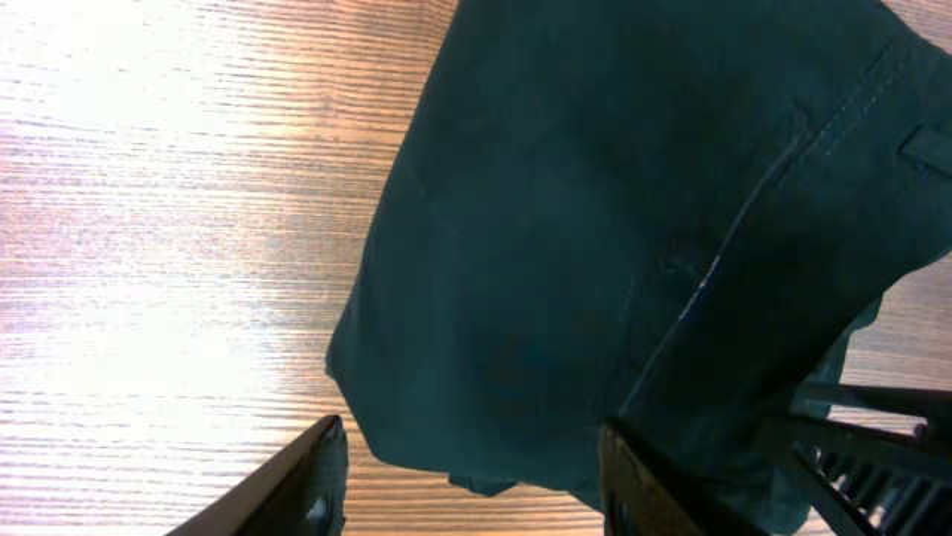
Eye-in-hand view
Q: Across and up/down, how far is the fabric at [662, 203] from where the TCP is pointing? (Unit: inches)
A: Right: 3.4 inches, up: 0.1 inches
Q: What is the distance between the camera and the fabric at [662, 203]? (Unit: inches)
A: 8.7 inches
